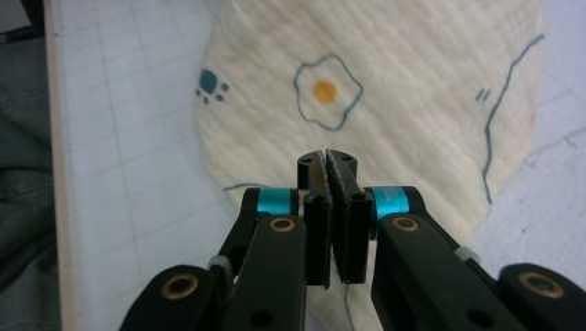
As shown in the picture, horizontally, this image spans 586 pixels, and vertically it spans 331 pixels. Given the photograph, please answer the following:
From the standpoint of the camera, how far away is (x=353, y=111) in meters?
0.134

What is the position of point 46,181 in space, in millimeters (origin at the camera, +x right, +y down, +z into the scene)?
(-218, 14, 264)

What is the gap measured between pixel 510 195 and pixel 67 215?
0.191m

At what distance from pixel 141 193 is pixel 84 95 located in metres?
0.078

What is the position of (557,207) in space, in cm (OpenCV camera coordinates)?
(10.7, 1.7, 12.0)

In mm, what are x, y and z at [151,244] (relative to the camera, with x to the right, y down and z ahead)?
(-58, 33, 122)

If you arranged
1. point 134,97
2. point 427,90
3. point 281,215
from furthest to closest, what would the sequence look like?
point 134,97 → point 427,90 → point 281,215

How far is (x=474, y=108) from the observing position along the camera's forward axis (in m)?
0.135

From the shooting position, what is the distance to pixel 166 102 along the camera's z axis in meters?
0.160

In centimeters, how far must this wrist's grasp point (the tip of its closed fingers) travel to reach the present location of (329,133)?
2.6

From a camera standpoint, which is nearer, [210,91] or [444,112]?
[444,112]

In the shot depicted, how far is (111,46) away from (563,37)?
0.867 ft

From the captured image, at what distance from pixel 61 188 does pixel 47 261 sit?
0.450 feet

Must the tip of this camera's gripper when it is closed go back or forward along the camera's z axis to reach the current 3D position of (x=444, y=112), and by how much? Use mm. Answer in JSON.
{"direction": "forward", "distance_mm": 19}

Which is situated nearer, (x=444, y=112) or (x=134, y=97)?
(x=444, y=112)

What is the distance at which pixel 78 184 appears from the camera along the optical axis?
0.138 meters

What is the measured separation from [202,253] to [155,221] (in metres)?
0.026

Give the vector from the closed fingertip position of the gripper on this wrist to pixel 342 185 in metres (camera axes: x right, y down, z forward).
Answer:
(0.005, -0.001, -0.030)

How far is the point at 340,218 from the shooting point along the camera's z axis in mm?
80

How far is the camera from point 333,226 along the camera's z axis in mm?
85

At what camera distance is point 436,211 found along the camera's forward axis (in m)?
0.103

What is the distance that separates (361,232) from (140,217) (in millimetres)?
98

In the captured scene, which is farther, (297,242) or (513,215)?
(513,215)

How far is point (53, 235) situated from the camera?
0.820 feet

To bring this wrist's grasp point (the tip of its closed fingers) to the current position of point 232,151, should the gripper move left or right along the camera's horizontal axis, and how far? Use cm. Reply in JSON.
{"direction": "left", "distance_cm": 3.7}

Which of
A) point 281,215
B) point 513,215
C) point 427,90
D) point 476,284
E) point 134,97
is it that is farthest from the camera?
point 134,97

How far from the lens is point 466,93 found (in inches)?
5.58
